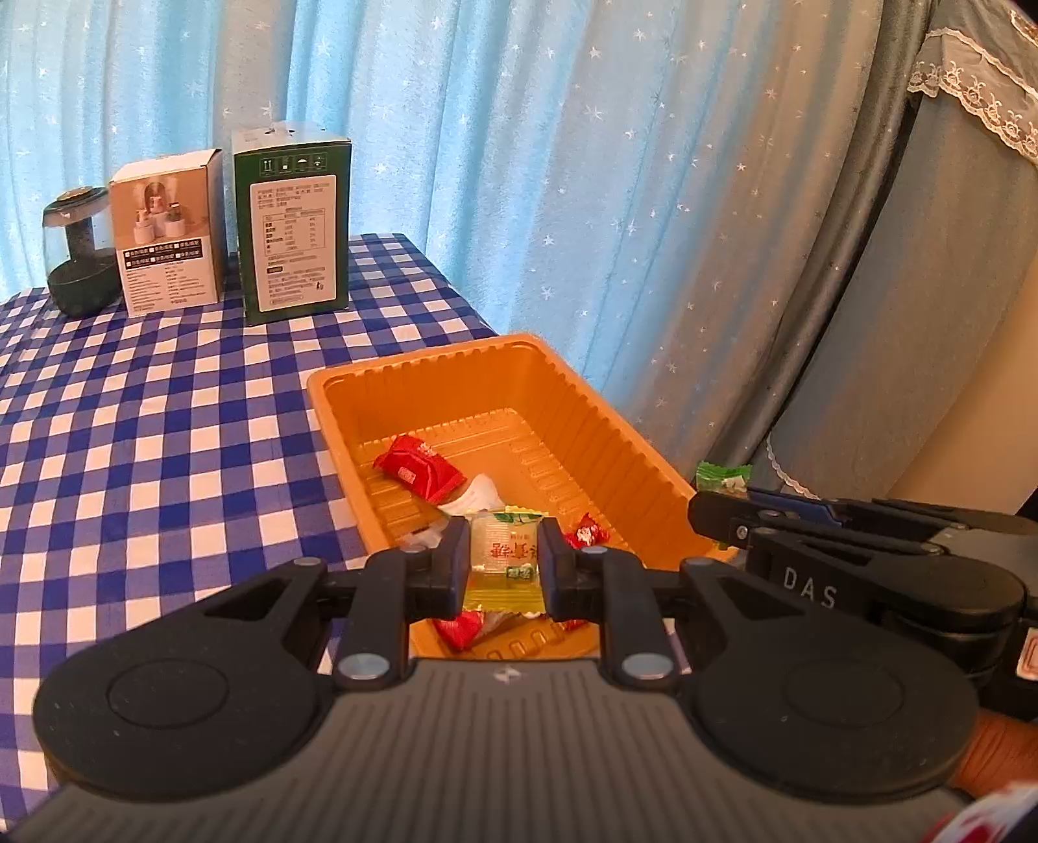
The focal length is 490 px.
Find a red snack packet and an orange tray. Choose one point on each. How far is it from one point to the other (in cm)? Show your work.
Red snack packet: at (409, 460), depth ≈ 36.1 cm
Orange tray: at (503, 408), depth ≈ 45.9 cm
Difference in the image plane ≈ 8.1 cm
Depth difference = 45.9 - 36.1 = 9.8 cm
Total distance = √(difference in the image plane² + depth difference²) = √(8.1² + 9.8²) = 12.7 cm
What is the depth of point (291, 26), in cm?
49.8
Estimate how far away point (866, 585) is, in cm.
8.3
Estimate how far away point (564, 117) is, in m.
0.727
